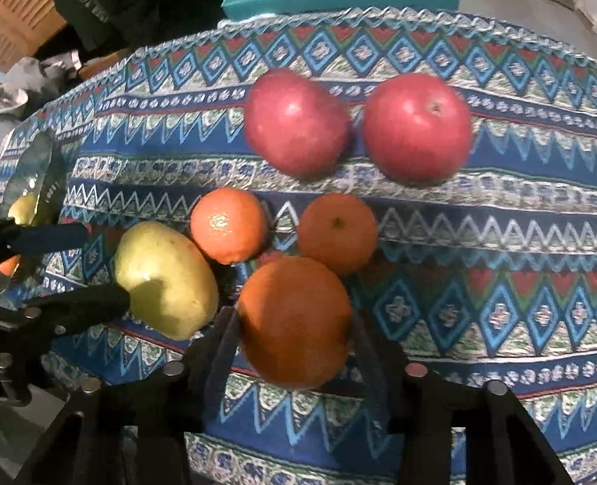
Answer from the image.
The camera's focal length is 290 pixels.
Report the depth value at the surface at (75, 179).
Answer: Close to 0.230m.
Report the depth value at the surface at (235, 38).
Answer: Close to 0.229m.
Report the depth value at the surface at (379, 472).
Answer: Close to 0.118m.
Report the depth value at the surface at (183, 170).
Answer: Close to 0.224m.
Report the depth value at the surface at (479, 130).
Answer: Close to 0.174m.
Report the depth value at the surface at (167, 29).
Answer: Close to 0.476m.
